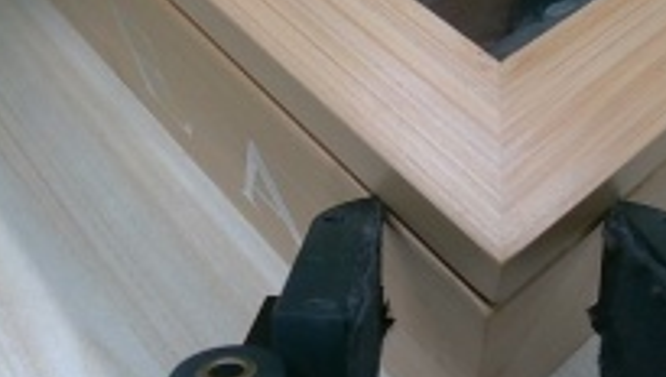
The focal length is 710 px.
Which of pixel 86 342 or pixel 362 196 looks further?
pixel 86 342

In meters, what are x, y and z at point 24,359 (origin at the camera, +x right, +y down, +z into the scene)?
(-0.074, 0.042, 0.181)

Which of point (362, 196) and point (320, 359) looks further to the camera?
point (362, 196)

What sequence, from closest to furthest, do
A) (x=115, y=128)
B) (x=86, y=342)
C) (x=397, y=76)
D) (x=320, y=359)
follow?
(x=320, y=359) < (x=397, y=76) < (x=86, y=342) < (x=115, y=128)

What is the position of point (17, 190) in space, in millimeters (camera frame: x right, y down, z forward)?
(-88, 1, 212)

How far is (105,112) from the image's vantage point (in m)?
0.23

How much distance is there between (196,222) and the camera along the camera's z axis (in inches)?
7.83

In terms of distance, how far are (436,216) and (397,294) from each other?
0.03 metres

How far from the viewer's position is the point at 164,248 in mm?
195

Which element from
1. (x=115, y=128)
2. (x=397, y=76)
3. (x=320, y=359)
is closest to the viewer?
(x=320, y=359)

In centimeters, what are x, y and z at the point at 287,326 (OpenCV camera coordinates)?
(-0.4, 1.4, 7.0)

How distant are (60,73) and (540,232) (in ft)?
0.65

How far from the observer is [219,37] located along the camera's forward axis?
0.11 metres

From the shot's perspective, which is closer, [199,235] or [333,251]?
[333,251]

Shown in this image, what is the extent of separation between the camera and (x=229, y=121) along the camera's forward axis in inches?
5.93

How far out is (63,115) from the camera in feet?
0.74

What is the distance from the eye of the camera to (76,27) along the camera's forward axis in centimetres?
24.6

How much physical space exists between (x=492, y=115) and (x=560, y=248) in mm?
19

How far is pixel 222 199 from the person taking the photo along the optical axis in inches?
7.98

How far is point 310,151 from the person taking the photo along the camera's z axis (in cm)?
10.6

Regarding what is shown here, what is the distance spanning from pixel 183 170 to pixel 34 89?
0.200 ft

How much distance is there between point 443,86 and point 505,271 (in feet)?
0.08

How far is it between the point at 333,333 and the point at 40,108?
0.19m
